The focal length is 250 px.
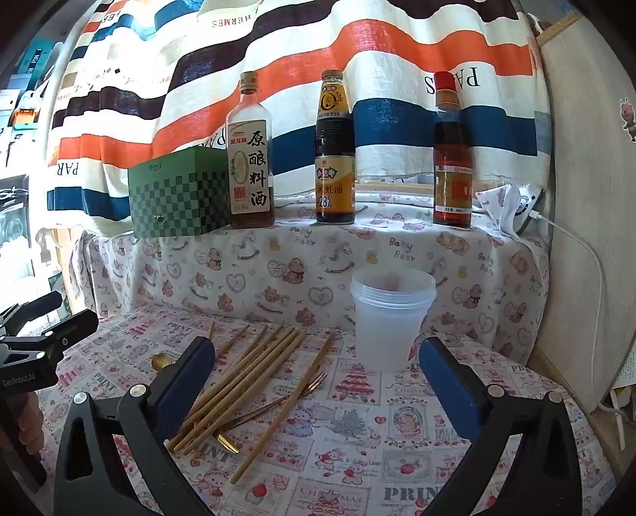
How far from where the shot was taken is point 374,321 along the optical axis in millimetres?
236

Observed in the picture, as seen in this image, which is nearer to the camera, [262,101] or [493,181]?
[493,181]

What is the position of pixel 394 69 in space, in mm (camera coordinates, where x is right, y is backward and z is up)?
(101, -233, 264)

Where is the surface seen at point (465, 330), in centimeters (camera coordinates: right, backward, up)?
(22.4, -31.4, -9.5)

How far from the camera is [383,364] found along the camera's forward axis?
0.25 meters

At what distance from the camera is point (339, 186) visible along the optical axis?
0.32 meters

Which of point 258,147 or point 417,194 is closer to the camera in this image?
point 258,147

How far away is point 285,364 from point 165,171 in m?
0.33

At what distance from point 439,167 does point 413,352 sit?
25.9 cm

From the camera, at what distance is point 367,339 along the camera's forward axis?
9.98 inches

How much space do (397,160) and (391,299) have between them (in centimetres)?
17.9

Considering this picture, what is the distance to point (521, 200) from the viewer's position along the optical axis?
0.909 feet

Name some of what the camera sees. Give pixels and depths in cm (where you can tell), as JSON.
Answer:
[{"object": "chopsticks", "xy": [247, 381], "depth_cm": 23.4}, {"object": "fork", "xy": [314, 383], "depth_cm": 24.0}, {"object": "white cable", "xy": [600, 285]}, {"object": "cup", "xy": [392, 318], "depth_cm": 22.6}]

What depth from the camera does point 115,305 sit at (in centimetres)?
45.4

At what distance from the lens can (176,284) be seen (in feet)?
1.26

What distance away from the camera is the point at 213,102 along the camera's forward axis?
0.36 m

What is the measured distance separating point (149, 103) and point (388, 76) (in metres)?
0.52

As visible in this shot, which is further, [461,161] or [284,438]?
[461,161]
